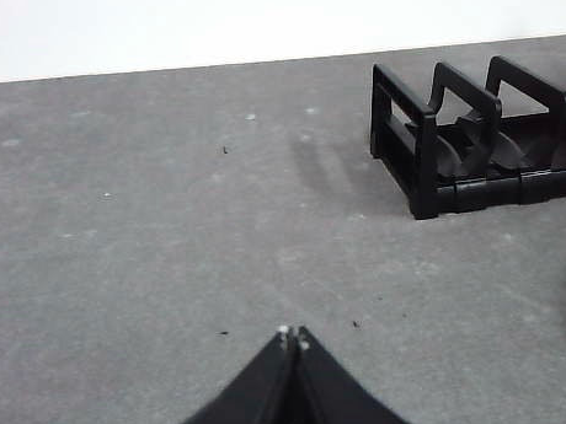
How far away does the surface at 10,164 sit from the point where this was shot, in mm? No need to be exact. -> About 502 mm
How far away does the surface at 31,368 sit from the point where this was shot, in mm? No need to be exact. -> About 288 mm
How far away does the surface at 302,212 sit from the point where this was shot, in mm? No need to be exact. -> About 407 mm
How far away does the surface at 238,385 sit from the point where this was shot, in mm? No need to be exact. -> About 99 mm
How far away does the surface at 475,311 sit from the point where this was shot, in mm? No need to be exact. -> About 306 mm
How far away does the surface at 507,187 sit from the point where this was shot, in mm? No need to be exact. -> About 394 mm
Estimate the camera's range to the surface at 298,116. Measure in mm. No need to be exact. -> About 572 mm
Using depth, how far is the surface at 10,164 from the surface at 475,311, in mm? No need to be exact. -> About 410 mm
